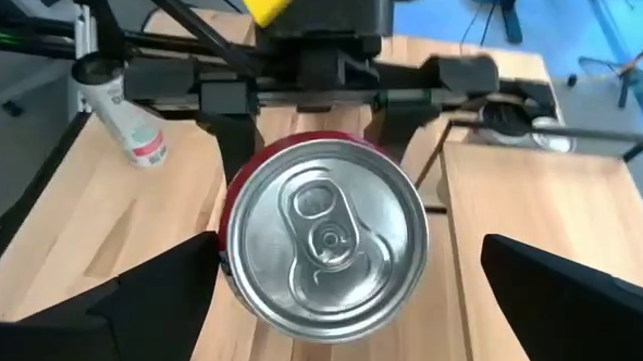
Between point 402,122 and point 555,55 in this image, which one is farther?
point 555,55

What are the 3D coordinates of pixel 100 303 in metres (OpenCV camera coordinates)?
(-0.039, 0.022, 0.063)

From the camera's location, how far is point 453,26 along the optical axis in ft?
6.96

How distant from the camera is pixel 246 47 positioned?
62.6cm

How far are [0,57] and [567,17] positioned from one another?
3.29m

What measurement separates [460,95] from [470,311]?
183 mm

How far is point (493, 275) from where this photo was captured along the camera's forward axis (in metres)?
0.10

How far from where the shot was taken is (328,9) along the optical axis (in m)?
0.13

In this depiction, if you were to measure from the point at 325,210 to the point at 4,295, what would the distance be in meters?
0.49

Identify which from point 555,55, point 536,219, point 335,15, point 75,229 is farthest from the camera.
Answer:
point 555,55

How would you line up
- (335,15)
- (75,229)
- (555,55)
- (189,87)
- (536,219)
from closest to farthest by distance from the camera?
(335,15)
(189,87)
(536,219)
(75,229)
(555,55)

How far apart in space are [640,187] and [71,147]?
211.6 centimetres

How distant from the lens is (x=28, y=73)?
1726 mm

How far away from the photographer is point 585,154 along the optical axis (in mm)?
373

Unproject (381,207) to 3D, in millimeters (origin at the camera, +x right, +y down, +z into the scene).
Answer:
(17, 8, 101)

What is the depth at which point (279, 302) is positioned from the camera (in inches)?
3.74

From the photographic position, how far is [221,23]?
68.9 cm

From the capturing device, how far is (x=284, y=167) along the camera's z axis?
0.321ft

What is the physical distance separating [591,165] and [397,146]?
0.986 ft

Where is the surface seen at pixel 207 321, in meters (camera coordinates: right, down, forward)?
(-0.130, 0.160, 0.399)

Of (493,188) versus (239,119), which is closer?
(239,119)

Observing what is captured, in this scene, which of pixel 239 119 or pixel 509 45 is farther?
pixel 509 45
